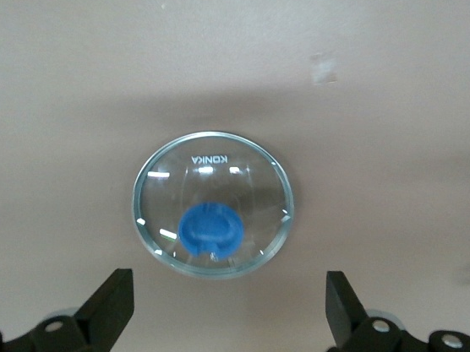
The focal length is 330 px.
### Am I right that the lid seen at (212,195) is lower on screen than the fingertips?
no

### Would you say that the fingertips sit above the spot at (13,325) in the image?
yes

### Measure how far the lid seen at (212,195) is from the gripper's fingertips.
19.7 cm

